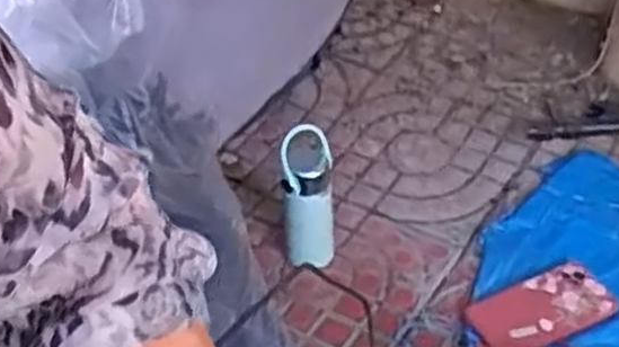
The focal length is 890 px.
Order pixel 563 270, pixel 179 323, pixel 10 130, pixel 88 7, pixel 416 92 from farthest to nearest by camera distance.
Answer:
pixel 416 92 > pixel 563 270 > pixel 88 7 > pixel 179 323 > pixel 10 130

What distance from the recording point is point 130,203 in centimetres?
35.2

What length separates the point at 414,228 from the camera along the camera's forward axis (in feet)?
3.58

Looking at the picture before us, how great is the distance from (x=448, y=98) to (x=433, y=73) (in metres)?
0.06

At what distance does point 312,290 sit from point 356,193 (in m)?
0.19

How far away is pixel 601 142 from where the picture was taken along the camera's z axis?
3.904ft

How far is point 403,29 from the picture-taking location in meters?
1.44

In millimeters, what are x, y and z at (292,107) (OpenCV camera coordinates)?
(-25, -96, 1298)

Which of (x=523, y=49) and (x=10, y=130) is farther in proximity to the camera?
(x=523, y=49)

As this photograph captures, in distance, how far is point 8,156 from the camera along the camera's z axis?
29.7 centimetres

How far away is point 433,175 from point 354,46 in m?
0.32

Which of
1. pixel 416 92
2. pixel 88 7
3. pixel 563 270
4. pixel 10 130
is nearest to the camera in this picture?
pixel 10 130

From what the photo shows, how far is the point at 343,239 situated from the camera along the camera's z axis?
1.08 metres

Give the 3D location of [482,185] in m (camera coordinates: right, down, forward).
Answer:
(0.224, 0.015, 1.156)

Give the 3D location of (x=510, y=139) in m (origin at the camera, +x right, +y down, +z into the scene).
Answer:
(0.271, -0.046, 1.206)

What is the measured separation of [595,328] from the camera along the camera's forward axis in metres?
0.96

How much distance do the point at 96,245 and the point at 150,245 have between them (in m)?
0.02

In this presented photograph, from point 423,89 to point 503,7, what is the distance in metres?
0.32

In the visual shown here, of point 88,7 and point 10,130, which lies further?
point 88,7

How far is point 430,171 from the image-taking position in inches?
46.28

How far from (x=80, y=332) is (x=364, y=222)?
0.77 m

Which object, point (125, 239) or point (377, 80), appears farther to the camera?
point (377, 80)

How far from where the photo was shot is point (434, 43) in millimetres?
1407
